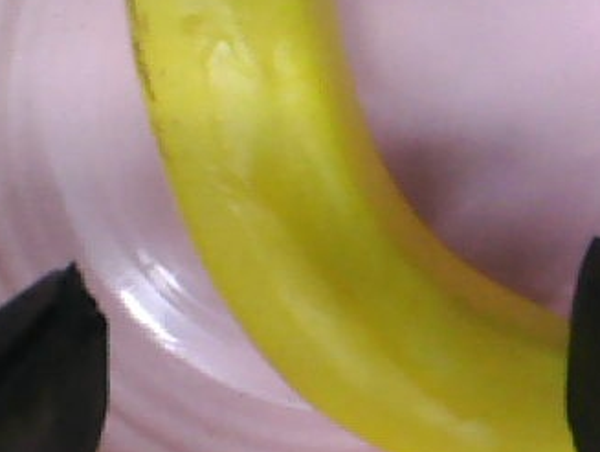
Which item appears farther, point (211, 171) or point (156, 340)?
point (156, 340)

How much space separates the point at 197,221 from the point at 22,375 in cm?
7.5

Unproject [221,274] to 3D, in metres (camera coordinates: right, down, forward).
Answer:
(-0.015, 0.009, 0.172)

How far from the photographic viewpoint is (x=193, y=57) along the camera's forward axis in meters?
0.16

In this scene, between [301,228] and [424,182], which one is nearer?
[301,228]

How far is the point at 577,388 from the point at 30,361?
6.8 centimetres

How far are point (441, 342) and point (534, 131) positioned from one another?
62 millimetres

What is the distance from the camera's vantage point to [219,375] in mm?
203

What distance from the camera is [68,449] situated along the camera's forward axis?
0.11m

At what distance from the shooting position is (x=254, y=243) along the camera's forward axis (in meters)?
0.17

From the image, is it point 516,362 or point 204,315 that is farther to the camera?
point 204,315

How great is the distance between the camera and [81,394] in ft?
0.37

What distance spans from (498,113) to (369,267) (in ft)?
0.20

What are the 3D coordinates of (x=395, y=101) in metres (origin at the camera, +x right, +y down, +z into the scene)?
(0.022, -0.028, 0.202)

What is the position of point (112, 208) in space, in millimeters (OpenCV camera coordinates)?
(-41, -4, 202)

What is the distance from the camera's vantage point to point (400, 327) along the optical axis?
16.7 cm

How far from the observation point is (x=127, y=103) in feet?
0.66

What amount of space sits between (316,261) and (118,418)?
0.199 feet

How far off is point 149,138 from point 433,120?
6.4 cm

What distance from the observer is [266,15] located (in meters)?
0.16

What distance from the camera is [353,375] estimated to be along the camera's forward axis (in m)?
0.17
